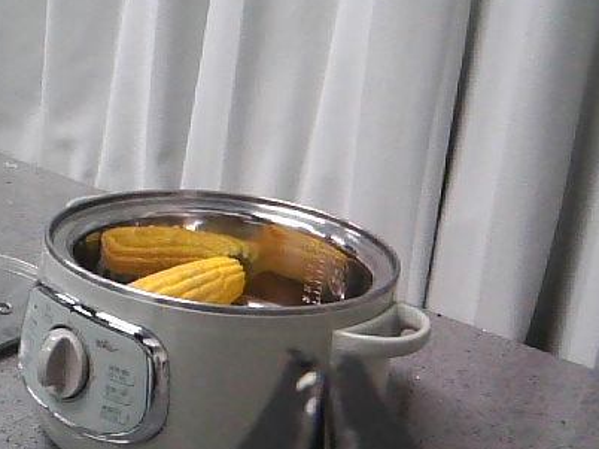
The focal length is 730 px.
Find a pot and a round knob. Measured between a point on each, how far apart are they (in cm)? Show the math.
Pot: pixel (148, 384), depth ≈ 40.0 cm
Round knob: pixel (61, 358), depth ≈ 42.5 cm
Gap across the image ≈ 5.7 cm
Depth gap = 42.5 - 40.0 = 2.5 cm
Total distance = sqrt(gap across the image^2 + depth gap^2) = sqrt(5.7^2 + 2.5^2) = 6.2 cm
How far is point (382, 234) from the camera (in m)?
0.82
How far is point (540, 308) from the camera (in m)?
0.79
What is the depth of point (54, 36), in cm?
110.5
